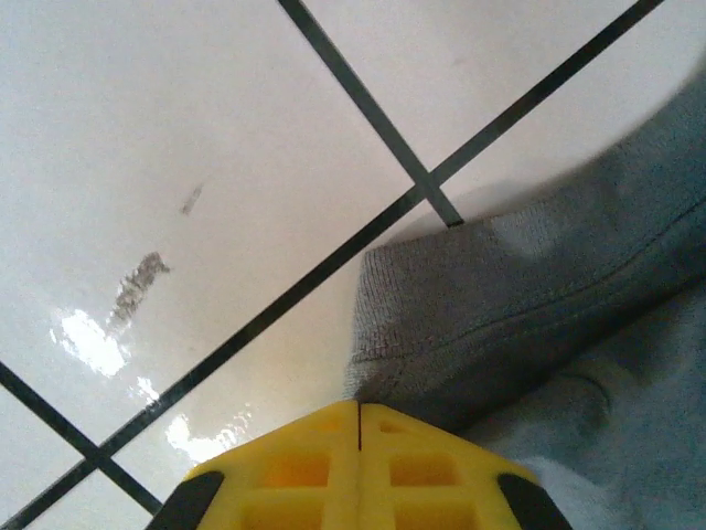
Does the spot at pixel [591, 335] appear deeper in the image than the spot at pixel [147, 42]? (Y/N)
Y
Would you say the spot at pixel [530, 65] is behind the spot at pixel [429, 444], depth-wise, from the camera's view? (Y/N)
Y
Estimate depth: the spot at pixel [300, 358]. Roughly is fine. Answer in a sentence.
The depth of the spot at pixel [300, 358] is 4 inches.
